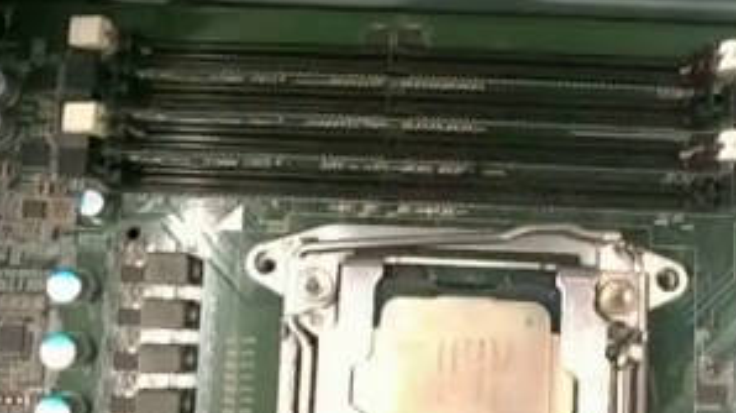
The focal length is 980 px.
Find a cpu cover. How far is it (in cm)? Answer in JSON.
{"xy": [327, 391], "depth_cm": 22.1}
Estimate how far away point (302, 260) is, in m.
0.227
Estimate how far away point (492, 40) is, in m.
0.237
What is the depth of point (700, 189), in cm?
22.5
